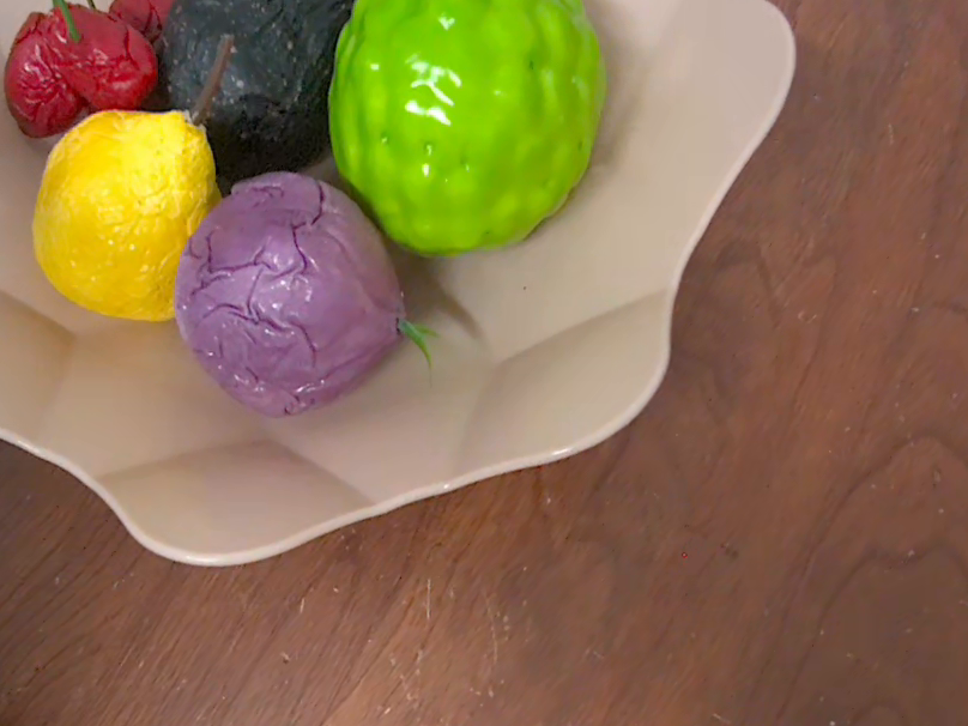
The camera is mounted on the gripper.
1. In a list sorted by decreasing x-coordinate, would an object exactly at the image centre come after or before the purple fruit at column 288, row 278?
Before
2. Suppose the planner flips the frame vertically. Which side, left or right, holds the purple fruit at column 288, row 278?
Left
